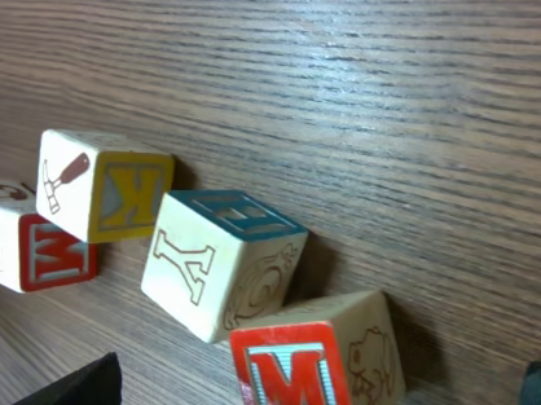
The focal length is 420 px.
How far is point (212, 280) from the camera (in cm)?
10.2
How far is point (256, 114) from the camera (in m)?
0.127
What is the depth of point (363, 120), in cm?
11.0
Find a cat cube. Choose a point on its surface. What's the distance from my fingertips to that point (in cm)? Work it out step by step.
Where the fingertips would meet: at (321, 381), depth ≈ 9.5 cm
Cat cube: at (316, 351), depth ≈ 8.8 cm
Ahead = object depth - fingertip depth = 8.8 - 9.5 = -0.7 cm
Right of the fingertips ≈ -0.1 cm
Down from the fingertips ≈ -0.9 cm
Total distance = √(ahead² + right² + down²) = √((-0.7)² + (-0.1)² + (-0.9)²) = 1.1 cm
